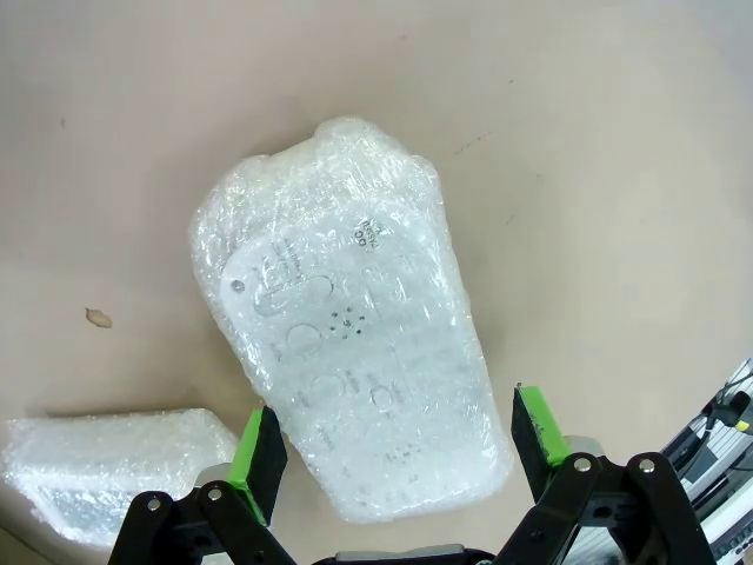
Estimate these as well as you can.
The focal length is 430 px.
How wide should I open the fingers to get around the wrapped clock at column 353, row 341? ~3.1 inches
